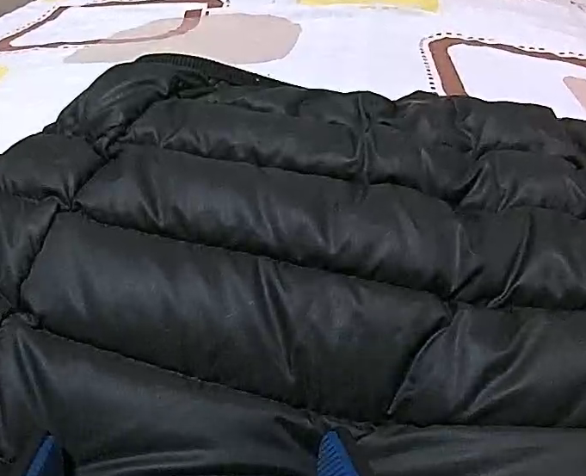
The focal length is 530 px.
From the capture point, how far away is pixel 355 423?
0.120m

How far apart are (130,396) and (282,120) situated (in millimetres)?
96

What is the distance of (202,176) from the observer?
14.2 centimetres

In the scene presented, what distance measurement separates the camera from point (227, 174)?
0.144 metres

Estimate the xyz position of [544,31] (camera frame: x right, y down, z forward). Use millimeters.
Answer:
(306, -250, 550)

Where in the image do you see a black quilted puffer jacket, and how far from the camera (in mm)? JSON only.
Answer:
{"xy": [320, 288], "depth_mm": 126}

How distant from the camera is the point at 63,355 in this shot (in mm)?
118

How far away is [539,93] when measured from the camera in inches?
14.19

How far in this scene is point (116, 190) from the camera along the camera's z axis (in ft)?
0.460

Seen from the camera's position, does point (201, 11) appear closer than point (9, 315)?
No

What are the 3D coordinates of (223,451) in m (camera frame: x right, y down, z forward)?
(-0.014, 0.047, 0.110)

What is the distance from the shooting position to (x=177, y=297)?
122 mm

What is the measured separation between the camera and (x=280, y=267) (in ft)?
0.427

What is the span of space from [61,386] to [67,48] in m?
0.382

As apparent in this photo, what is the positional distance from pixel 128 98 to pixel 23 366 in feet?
0.309

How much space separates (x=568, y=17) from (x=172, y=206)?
30.25 inches

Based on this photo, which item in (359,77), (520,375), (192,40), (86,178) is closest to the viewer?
(520,375)

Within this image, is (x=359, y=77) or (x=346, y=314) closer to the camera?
(x=346, y=314)
